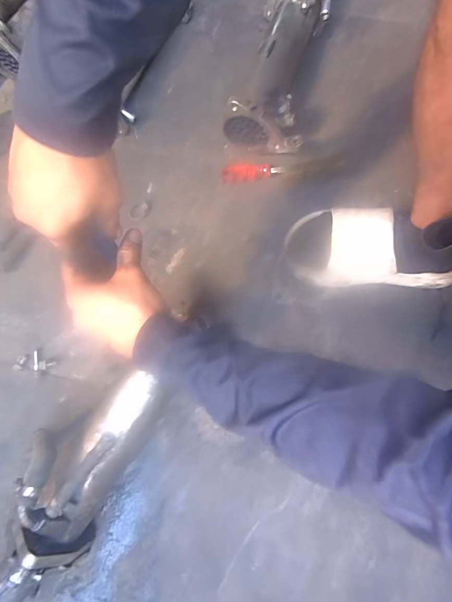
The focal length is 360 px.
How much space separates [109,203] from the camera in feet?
0.889

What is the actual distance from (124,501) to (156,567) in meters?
0.089

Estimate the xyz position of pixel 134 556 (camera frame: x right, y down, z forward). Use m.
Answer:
(-0.127, 0.340, 0.512)

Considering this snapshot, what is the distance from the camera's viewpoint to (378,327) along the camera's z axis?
1.960 feet

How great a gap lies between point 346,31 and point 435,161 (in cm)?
53.9

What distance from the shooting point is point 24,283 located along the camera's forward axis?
1.919 feet

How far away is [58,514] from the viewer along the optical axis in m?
0.421

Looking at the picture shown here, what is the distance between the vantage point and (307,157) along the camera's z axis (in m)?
0.635

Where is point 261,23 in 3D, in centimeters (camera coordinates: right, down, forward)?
(7.3, -58.3, 71.6)

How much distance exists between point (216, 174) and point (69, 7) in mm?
470

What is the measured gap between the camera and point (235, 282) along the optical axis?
23.93 inches

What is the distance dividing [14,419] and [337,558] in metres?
0.488

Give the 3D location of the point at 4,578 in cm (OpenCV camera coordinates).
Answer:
(-25.2, 30.9, 41.4)

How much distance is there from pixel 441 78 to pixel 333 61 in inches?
20.02

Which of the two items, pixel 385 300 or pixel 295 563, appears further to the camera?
pixel 385 300

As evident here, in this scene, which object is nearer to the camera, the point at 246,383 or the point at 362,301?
the point at 246,383

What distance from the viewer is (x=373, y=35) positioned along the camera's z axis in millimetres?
719

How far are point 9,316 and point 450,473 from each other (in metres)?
0.603

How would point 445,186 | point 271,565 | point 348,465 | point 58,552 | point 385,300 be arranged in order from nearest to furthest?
point 348,465
point 445,186
point 58,552
point 271,565
point 385,300

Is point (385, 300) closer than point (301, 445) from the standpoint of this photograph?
No

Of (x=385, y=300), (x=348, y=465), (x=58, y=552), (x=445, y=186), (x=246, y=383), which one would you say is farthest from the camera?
(x=385, y=300)

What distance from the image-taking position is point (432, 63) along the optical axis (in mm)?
277

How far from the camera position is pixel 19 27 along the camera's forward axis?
59.2 centimetres
